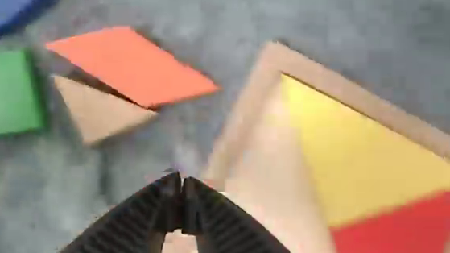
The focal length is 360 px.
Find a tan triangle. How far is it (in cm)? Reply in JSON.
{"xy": [95, 113], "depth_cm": 15.6}
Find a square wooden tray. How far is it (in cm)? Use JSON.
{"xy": [245, 107], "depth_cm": 15.7}
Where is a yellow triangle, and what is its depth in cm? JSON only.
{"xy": [352, 156], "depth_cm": 15.7}
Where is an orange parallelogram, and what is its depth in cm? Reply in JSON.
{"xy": [130, 62], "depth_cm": 15.4}
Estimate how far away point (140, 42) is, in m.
0.153
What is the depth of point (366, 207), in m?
0.158
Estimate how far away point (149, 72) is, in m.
0.154
